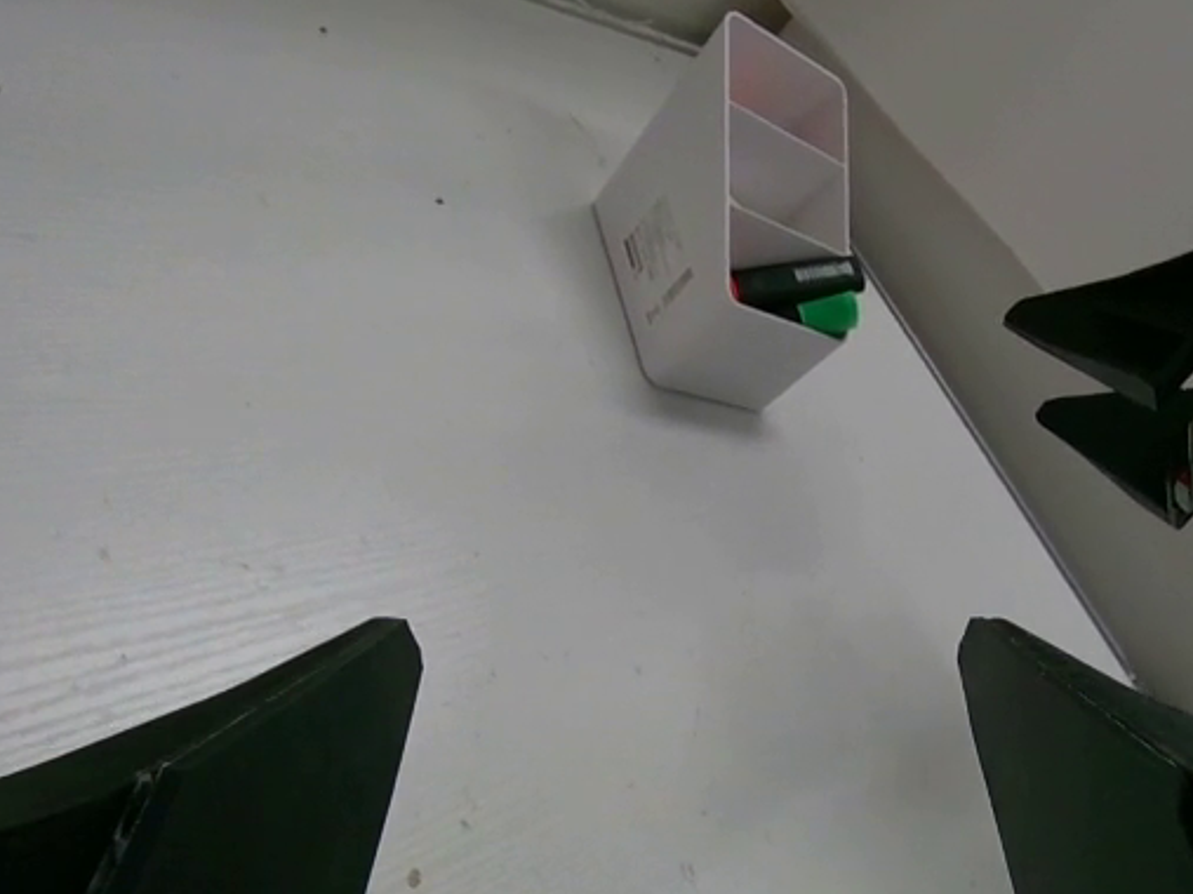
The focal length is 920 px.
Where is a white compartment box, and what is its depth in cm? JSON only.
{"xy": [711, 175], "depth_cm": 46.3}
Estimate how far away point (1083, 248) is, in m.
0.72
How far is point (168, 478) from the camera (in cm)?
29.9
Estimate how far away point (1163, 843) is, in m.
0.08
